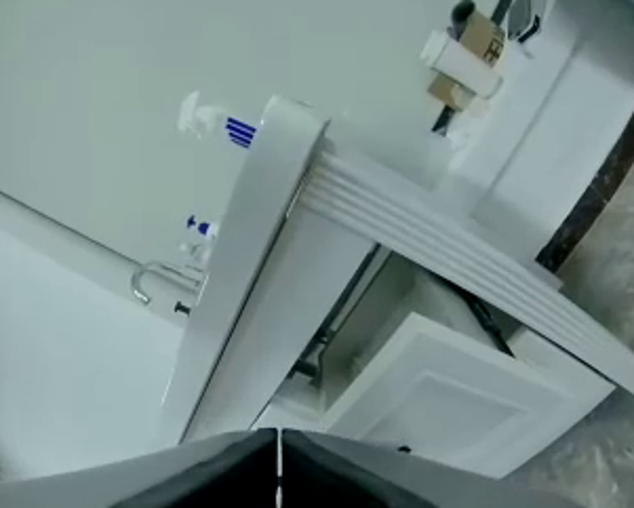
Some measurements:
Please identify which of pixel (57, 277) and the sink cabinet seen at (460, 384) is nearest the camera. the sink cabinet seen at (460, 384)
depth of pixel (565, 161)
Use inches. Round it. 26 in
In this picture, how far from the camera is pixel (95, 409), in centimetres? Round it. 122 cm
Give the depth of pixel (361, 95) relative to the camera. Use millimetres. 821 mm
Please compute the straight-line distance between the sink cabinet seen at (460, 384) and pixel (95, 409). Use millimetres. 1662 mm
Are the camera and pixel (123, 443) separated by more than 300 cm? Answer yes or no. no
